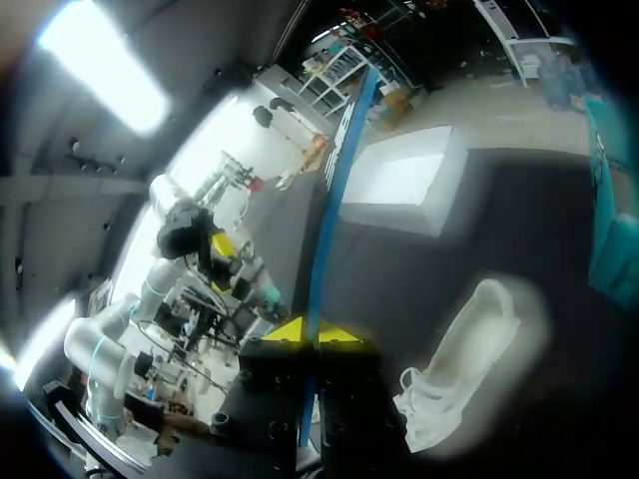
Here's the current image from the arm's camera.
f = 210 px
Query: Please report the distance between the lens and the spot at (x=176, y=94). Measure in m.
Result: The spot at (x=176, y=94) sits about 2.924 m away.
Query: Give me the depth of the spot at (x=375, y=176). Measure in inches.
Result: The spot at (x=375, y=176) sits about 22.8 in away.
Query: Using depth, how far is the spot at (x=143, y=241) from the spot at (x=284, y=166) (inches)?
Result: 145.1 in
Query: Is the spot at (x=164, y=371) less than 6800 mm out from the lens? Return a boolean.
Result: True
